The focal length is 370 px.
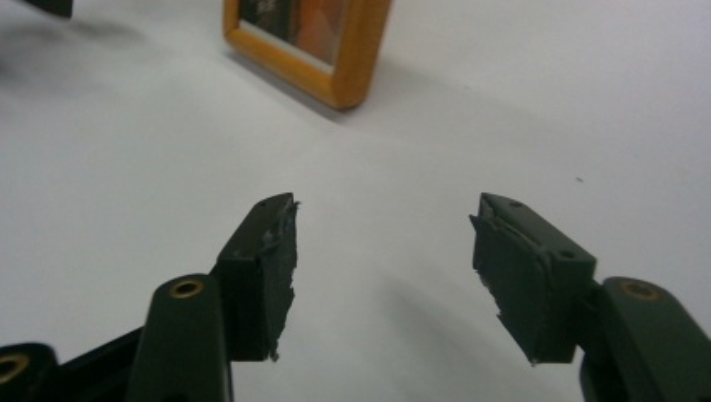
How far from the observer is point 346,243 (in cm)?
15.9

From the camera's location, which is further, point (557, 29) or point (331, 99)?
point (557, 29)

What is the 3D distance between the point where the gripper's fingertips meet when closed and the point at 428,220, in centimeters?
5.5

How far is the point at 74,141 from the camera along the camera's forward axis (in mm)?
217

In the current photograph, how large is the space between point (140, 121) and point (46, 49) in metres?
0.146

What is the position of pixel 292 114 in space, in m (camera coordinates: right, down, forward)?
(-0.036, -0.050, 0.214)

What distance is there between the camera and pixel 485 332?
13.2cm

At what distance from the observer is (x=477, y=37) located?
245 millimetres

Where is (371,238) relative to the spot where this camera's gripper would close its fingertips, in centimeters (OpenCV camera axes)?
(-0.2, 1.0, 4.7)

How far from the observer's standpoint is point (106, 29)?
29.8 centimetres

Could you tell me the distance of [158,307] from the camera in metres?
0.062

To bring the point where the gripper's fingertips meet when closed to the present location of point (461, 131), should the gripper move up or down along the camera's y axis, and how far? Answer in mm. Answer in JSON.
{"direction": "up", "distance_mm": 43}

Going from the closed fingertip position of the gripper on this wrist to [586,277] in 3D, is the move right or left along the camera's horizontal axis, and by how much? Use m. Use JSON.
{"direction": "right", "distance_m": 0.034}

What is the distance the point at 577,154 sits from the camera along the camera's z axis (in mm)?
176

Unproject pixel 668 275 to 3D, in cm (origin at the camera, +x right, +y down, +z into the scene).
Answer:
(12.0, 2.9, 13.8)

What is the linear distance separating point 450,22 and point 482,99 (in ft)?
0.292

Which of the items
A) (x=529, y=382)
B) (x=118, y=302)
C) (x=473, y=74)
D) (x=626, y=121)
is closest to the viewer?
(x=529, y=382)

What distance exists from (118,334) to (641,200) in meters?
0.226

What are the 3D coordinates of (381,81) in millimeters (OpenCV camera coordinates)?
(16, -74, 225)

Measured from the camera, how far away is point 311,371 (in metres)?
0.129

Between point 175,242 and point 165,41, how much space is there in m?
0.193

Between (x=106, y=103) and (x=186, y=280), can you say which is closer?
(x=186, y=280)

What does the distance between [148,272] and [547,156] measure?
0.193m

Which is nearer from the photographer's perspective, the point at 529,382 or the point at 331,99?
the point at 529,382

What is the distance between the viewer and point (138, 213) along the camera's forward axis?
179mm

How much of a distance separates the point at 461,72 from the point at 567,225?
115 mm

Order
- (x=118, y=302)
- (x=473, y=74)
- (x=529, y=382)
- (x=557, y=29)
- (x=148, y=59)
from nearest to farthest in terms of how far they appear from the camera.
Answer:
(x=529, y=382) < (x=118, y=302) < (x=473, y=74) < (x=557, y=29) < (x=148, y=59)
